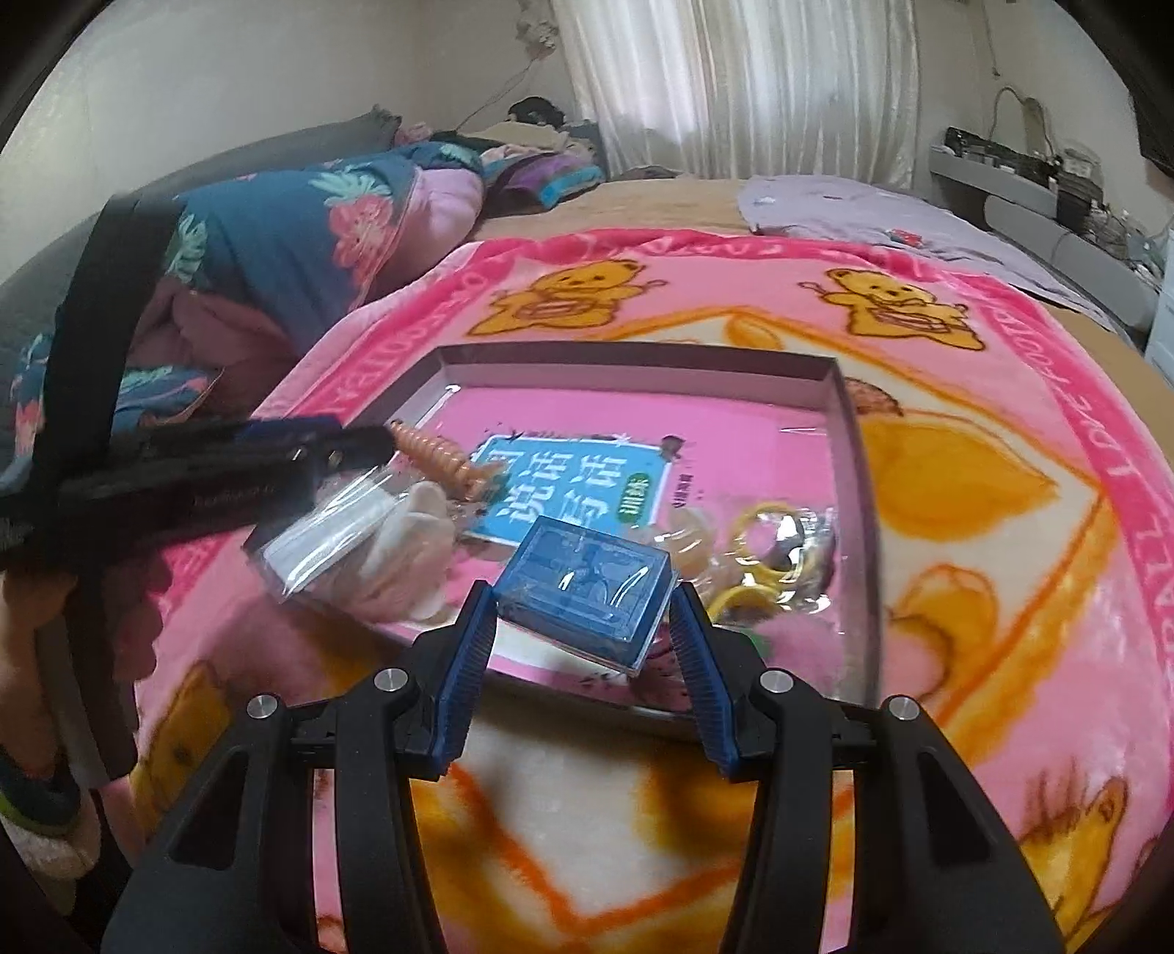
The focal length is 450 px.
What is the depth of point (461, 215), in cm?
78.6
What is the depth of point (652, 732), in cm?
13.7
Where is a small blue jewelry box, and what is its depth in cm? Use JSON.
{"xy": [593, 591], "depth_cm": 11.1}
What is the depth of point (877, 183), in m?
1.737
